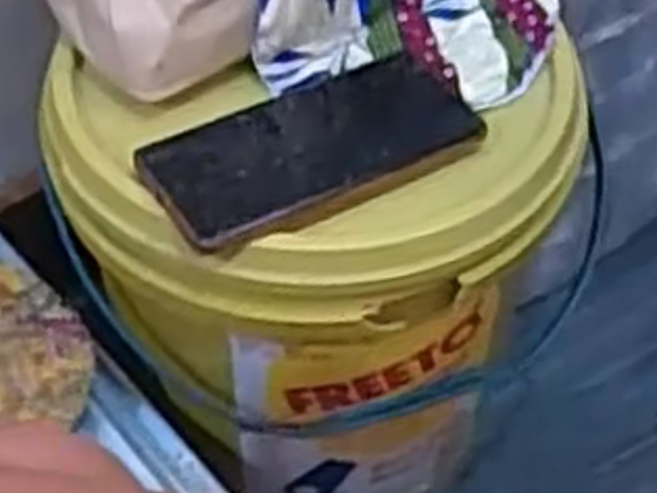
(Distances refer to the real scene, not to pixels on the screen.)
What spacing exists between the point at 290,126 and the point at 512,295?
1.035ft

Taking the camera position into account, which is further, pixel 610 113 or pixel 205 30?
pixel 610 113

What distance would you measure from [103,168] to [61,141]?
1.34 inches

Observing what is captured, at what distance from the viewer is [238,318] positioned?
654 mm

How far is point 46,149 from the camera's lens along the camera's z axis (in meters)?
0.672

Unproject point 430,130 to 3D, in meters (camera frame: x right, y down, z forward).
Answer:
(0.053, -0.060, 0.689)

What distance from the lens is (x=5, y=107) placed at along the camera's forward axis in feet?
2.874

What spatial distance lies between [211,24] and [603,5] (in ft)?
0.845

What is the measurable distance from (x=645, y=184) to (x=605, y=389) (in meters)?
0.152

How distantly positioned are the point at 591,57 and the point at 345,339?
0.891 ft

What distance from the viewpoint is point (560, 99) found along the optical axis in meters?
0.689

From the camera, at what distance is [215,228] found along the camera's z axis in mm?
618

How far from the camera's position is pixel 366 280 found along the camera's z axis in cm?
62.8

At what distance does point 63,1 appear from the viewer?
2.289 ft

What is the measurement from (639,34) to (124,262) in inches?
14.65

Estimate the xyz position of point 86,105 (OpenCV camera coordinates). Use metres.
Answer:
(-0.124, -0.072, 0.681)

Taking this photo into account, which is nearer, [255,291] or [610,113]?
[255,291]

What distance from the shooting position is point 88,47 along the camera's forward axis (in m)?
0.684

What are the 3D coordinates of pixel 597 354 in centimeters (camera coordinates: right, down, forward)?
(19.0, 7.5, 95.8)

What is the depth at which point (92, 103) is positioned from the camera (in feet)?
2.228
